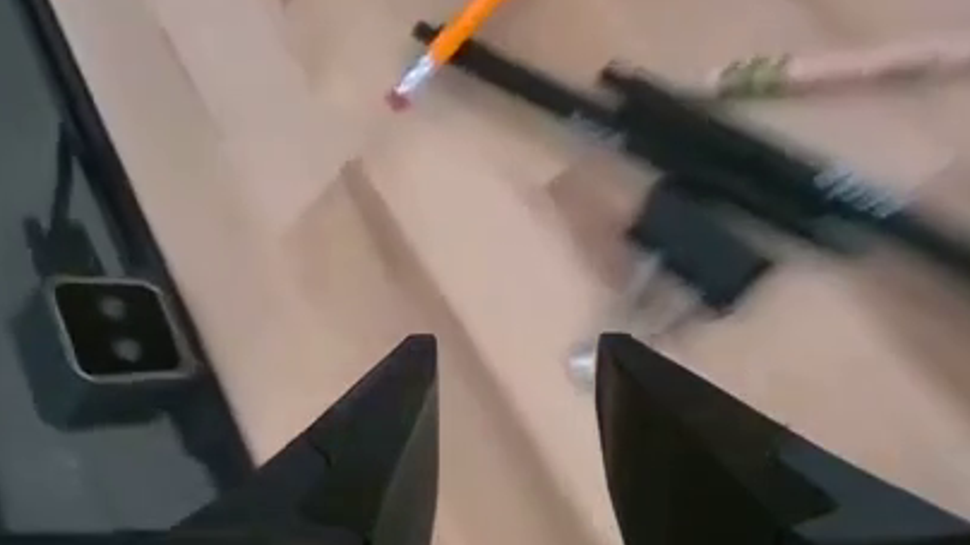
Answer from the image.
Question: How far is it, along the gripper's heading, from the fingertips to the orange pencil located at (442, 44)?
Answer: 15 centimeters.

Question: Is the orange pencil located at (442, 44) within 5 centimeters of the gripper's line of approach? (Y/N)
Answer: Y.

